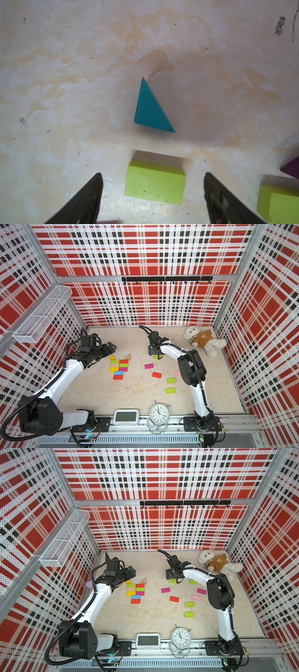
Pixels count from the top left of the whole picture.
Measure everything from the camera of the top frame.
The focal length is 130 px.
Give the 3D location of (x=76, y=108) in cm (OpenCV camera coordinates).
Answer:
(-8.5, -0.4, 14.7)

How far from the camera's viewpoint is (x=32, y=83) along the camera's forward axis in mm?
149

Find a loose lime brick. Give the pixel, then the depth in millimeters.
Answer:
(155, 182), 129 millimeters

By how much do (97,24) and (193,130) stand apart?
0.161 meters

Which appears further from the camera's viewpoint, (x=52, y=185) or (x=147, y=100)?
(x=52, y=185)

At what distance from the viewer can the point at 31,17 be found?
15.0 cm

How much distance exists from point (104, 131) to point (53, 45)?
0.113 m

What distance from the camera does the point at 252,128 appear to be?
0.462 ft

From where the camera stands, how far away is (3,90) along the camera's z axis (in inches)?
5.92

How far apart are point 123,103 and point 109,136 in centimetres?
3.8

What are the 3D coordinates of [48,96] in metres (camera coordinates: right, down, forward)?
(-0.118, -0.017, 0.149)

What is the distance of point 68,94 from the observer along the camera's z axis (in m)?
0.148

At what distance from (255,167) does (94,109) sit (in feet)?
0.636

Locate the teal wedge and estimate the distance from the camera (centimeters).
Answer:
(150,108), 11.5 centimeters

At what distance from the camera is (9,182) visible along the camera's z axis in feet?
0.491

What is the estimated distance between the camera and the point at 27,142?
14.9 cm

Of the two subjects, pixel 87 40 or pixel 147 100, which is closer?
pixel 147 100

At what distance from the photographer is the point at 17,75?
0.492 ft

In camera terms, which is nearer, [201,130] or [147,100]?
[147,100]
